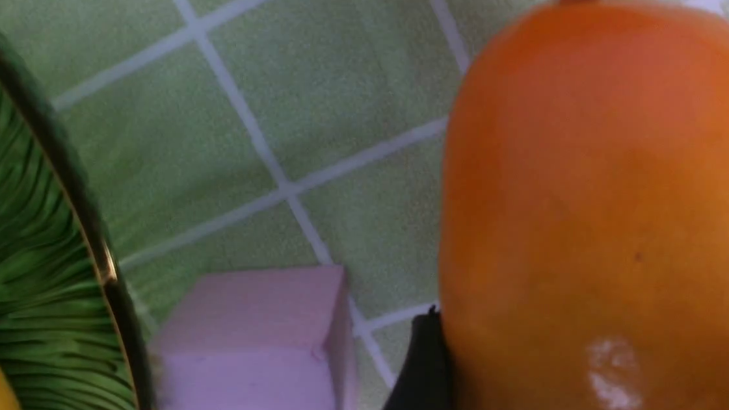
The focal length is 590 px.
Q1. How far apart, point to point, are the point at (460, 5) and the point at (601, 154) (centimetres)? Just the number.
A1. 5.7

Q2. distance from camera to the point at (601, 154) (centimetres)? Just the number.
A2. 7.8

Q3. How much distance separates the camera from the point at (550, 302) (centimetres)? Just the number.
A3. 8.1

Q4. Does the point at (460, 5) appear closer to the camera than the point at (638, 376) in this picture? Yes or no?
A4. no

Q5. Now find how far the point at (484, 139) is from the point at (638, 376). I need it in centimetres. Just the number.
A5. 3.9

